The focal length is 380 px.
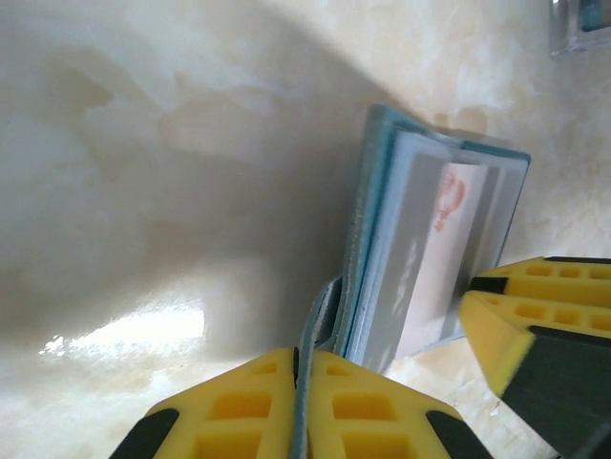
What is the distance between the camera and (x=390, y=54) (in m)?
0.134

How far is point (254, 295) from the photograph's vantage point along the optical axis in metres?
0.128

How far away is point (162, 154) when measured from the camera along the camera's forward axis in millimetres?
100

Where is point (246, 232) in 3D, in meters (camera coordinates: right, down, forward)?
(-0.017, 0.000, 0.120)

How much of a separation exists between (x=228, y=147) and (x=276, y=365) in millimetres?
63

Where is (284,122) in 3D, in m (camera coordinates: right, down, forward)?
(-0.004, -0.034, 0.118)

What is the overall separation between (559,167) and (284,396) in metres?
0.242

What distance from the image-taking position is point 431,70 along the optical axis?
147 mm

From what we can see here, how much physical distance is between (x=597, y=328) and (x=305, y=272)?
109 mm

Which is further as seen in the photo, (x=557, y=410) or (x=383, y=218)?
(x=557, y=410)

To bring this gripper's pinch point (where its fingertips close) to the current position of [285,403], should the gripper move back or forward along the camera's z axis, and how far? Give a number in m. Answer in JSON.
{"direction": "back", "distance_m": 0.029}

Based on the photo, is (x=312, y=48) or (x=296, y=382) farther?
(x=312, y=48)

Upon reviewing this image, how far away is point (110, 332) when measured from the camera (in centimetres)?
10.5

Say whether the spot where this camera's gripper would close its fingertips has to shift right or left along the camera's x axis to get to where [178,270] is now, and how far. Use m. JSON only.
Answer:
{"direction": "left", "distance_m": 0.037}

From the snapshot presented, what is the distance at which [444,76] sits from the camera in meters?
0.152

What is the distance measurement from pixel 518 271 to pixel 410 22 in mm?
120

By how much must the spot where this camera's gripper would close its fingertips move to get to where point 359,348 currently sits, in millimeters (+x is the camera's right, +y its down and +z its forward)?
(19, 4, 31)

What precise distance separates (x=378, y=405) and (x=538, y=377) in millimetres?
102

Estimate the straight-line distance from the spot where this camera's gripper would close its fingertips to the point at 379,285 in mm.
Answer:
45

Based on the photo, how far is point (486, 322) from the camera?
15.4 centimetres

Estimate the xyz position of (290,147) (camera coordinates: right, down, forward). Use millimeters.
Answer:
(-3, -27, 121)

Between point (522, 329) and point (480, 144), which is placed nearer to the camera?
point (522, 329)

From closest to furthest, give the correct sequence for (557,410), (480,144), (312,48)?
1. (312,48)
2. (557,410)
3. (480,144)

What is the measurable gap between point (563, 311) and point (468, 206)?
0.175ft

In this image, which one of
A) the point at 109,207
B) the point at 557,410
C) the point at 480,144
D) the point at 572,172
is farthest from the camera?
the point at 572,172

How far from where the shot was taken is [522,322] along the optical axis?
14.1 cm

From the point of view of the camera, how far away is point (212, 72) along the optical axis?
0.102m
